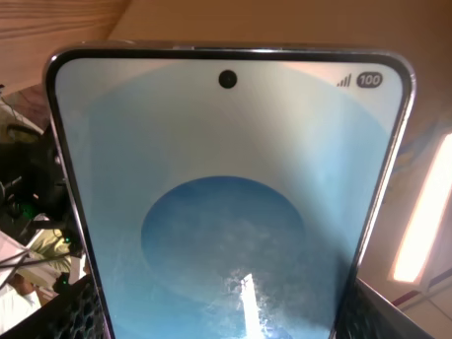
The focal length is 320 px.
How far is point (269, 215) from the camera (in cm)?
7.8
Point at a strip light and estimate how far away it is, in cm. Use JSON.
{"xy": [412, 259], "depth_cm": 178.8}
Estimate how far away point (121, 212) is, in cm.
7.8
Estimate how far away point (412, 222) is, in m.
1.86
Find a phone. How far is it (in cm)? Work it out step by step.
Position in the image: (227, 143)
Edges: (72, 200), (379, 200)
Size in pixels = 379 − 72 = 307 px
Physical size ≈ 7.4 cm
Depth = focal length × physical size ÷ size in pixels = 320 × 7.4 ÷ 307 = 7.7 cm
